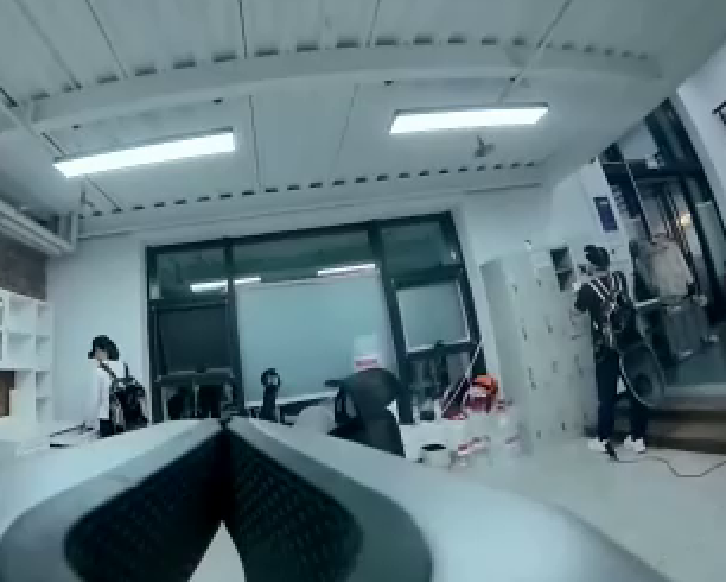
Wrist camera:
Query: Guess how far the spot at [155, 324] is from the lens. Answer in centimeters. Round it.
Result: From the lens, the spot at [155, 324] is about 330 cm away.
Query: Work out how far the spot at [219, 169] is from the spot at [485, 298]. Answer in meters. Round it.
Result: The vector from the spot at [219, 169] to the spot at [485, 298] has a length of 2.87 m.
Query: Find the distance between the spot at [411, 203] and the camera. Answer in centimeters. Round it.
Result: The depth of the spot at [411, 203] is 382 cm.
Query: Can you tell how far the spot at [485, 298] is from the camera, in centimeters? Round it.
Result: The spot at [485, 298] lies at roughly 382 cm from the camera.
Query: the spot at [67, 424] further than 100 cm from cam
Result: Yes.
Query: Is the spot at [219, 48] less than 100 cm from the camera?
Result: No.
